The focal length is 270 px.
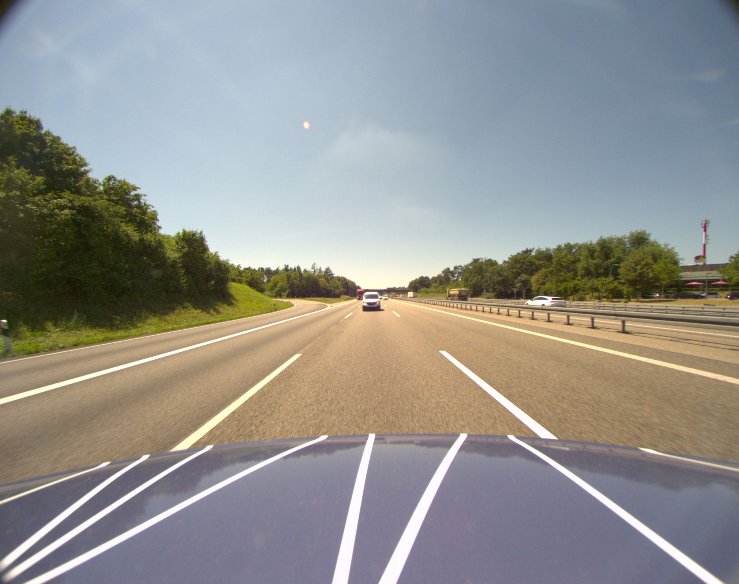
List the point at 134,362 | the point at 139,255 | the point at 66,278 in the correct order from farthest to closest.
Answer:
the point at 139,255 → the point at 66,278 → the point at 134,362

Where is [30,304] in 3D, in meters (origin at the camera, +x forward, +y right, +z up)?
(12.37, -15.28, -0.58)

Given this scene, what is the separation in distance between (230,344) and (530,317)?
17142 mm

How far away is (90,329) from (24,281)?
303cm

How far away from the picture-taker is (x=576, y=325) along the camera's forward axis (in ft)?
43.0

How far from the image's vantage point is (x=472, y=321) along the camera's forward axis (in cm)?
1538

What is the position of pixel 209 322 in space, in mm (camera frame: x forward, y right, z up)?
(17157, -10092, -1968)

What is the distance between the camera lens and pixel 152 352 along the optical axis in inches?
338

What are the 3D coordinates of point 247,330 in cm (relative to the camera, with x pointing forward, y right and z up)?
(1374, -620, -195)

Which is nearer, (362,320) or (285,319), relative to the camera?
(362,320)

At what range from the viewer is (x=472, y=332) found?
11.1 metres

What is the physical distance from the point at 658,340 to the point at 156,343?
1774 centimetres

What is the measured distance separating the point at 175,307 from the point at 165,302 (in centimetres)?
73

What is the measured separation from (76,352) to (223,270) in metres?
23.3

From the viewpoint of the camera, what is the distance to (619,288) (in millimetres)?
47960

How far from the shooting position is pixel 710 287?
256 feet

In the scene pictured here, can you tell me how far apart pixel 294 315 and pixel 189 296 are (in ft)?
29.9

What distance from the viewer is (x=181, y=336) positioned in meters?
12.0

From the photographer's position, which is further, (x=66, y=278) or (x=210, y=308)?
(x=210, y=308)

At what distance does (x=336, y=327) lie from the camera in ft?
46.8

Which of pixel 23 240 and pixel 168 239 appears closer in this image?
pixel 23 240

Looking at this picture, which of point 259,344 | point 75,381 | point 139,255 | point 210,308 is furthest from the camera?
point 210,308

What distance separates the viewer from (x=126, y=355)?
824cm
